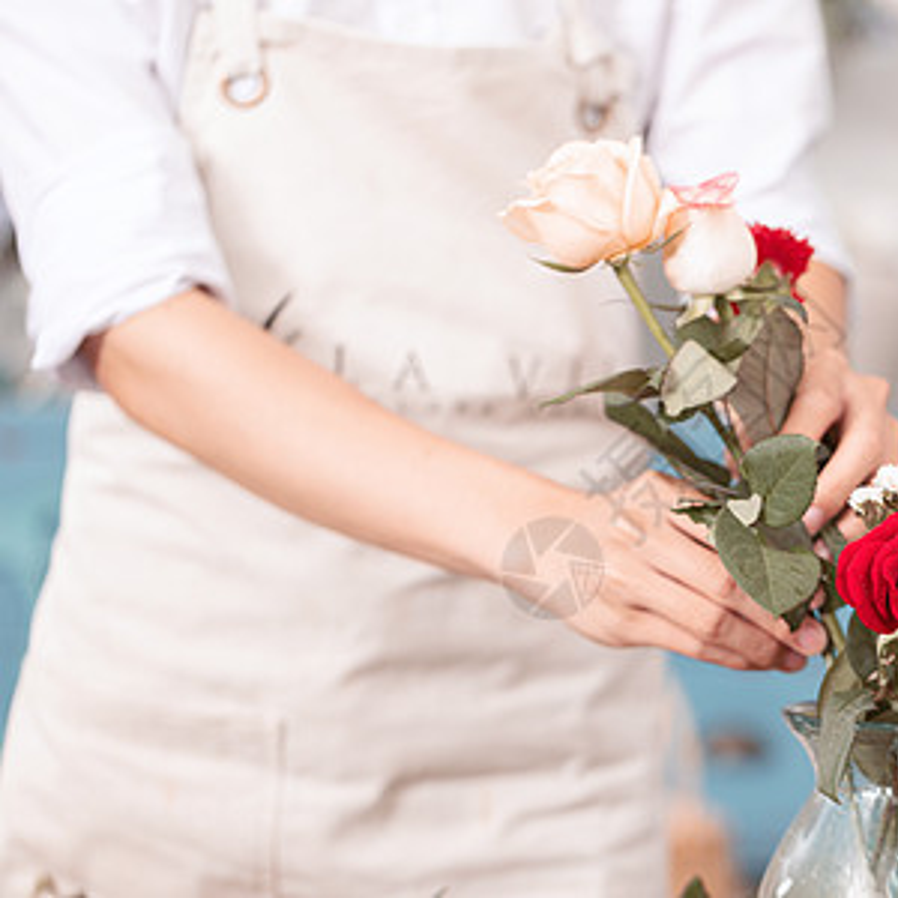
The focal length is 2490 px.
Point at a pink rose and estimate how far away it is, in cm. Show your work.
Position in the image: (594, 205)
Edges: (504, 220), (669, 193)
Apparent span = √((669 - 504)² + (220 - 193)²) = 167 px
True span ≈ 6.5 cm
Depth = focal length × true span / apparent span = 2490 × 6.5 / 167 = 96.9 cm
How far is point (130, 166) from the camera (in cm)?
129.7
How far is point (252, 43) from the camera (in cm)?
144.1
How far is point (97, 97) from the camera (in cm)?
132.0
